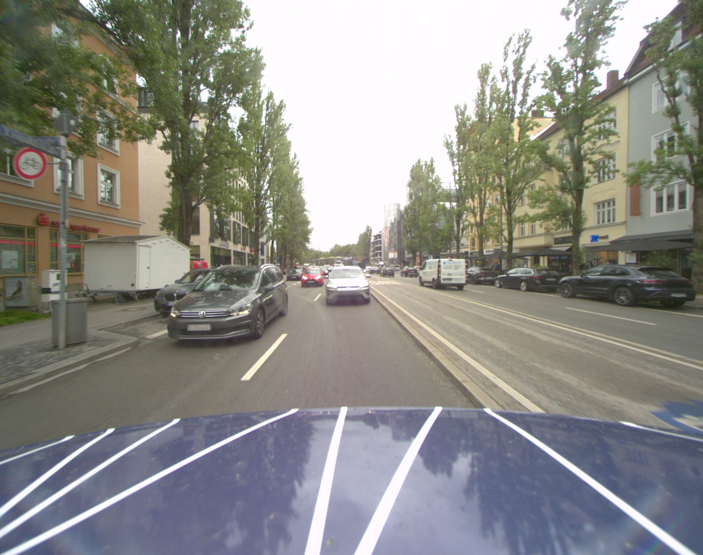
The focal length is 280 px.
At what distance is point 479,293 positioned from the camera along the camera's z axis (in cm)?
1652

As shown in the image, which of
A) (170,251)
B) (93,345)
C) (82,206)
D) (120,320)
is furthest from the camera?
(82,206)

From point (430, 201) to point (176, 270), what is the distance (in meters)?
45.3

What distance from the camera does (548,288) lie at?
16044mm

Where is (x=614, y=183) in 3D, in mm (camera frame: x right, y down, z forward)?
(21741, -7768, 23421)

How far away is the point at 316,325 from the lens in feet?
26.0

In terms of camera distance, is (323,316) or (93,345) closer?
(93,345)

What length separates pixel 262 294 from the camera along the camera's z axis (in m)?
6.57

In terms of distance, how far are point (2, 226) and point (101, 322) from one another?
33.3 ft

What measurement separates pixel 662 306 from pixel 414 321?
35.6ft

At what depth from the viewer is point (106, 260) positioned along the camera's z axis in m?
11.7

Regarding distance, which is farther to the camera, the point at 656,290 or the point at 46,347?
the point at 656,290

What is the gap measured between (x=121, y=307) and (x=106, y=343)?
263 inches

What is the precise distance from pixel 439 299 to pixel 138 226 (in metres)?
22.3

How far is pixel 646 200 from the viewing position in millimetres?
21073

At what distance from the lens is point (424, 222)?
52792 mm

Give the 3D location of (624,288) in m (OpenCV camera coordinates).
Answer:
(10.60, 0.42, 11.19)

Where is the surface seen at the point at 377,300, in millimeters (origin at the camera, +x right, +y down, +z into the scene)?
(1125, 1010, 12381)

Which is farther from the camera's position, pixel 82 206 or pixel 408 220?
pixel 408 220

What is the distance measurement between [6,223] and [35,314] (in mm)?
8271

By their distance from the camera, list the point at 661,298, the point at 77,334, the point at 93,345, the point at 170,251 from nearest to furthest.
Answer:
the point at 77,334, the point at 93,345, the point at 661,298, the point at 170,251

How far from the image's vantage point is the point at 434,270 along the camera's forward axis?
18083 millimetres

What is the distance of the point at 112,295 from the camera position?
1251 cm
